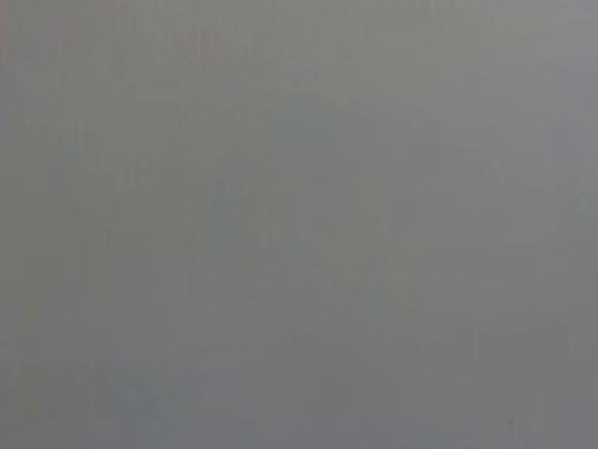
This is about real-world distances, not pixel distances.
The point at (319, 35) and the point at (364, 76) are 23 mm apart.
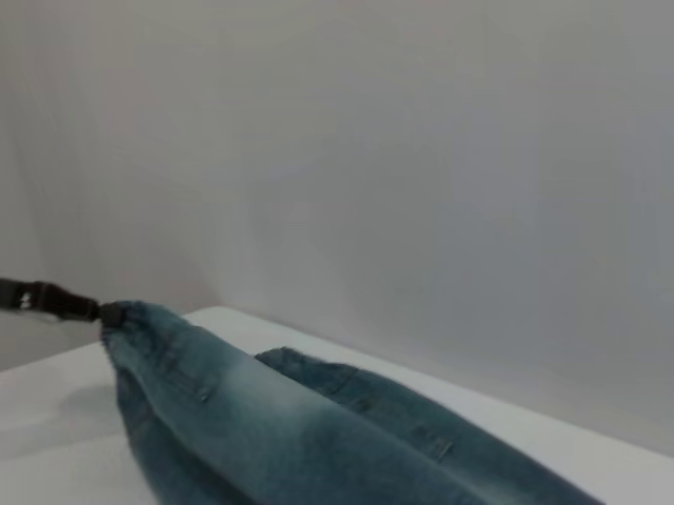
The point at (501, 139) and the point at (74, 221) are 875 mm apart.
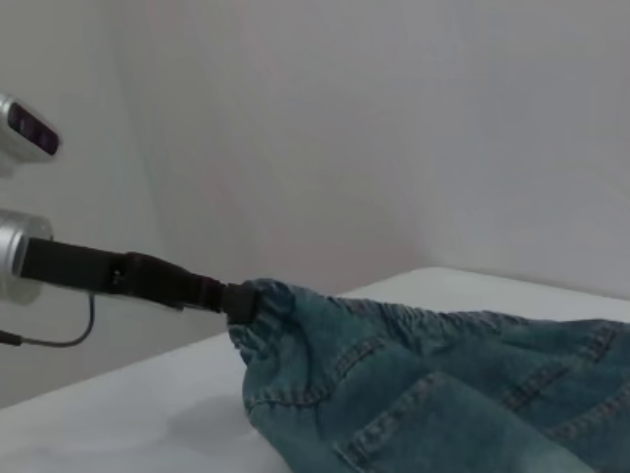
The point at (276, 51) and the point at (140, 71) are 363 mm apart.
